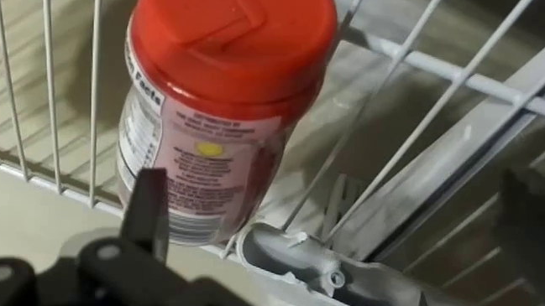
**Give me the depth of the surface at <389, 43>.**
24.5 centimeters

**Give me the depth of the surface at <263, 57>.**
18.4 centimeters

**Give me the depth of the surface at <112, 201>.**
46.2 centimeters

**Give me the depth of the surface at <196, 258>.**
45.7 centimeters

